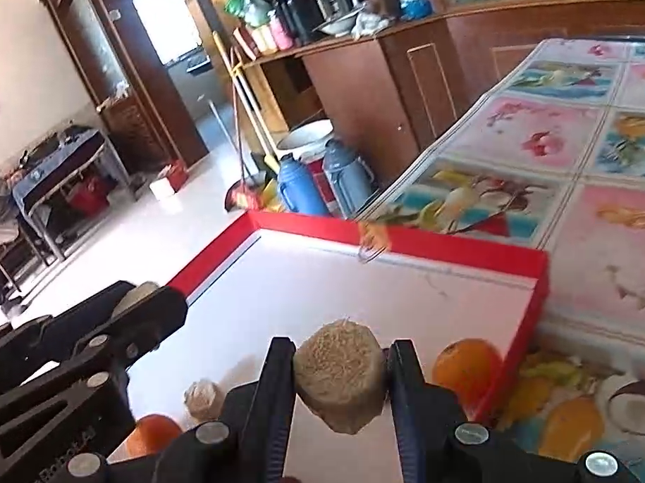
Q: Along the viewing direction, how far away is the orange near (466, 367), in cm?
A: Approximately 17.0cm.
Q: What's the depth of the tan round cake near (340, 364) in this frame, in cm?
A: I'd estimate 10.4cm.
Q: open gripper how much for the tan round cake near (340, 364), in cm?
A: Something like 2.3cm.
